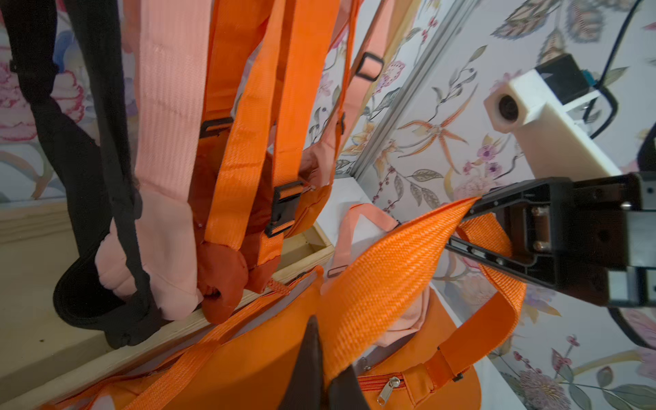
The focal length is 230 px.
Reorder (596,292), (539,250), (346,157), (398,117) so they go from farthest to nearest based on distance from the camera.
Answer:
(346,157), (398,117), (539,250), (596,292)

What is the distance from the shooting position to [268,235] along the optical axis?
0.842 ft

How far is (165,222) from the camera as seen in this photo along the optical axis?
0.184 metres

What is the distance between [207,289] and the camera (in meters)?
0.255

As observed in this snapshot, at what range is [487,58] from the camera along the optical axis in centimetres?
52.0

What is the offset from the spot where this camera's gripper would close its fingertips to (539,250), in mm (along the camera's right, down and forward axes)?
(128, -22, 41)

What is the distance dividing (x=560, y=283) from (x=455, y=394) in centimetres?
42.1

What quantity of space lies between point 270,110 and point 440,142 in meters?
0.555

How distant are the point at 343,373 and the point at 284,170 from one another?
0.194 metres

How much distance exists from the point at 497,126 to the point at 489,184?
459 mm

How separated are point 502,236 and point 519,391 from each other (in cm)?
67.0

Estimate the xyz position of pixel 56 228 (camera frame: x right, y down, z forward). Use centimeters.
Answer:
(-40.0, 3.9, 34.2)

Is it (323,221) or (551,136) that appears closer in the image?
(551,136)

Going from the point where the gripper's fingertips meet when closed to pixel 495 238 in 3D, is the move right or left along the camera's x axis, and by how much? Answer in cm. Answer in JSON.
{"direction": "right", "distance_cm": 11.1}

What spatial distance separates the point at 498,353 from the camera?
1.882 feet

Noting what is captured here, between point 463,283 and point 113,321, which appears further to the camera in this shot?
point 463,283

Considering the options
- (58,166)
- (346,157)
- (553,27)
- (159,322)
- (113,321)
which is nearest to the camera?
(113,321)

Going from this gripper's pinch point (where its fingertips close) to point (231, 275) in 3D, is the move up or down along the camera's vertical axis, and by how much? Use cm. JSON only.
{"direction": "down", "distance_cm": 2.6}

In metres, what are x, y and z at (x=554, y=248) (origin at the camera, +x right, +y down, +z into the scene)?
(0.132, 0.026, 0.132)

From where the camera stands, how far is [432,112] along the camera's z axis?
2.043 feet

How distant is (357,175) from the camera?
2.742 feet

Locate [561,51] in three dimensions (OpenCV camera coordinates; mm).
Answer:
(448, -264, 434)

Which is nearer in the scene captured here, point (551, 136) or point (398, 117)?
point (551, 136)

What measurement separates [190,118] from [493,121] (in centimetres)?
22.3

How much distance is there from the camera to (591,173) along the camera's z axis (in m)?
0.138

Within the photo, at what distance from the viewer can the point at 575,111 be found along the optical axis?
140 mm

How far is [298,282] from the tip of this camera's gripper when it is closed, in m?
0.350
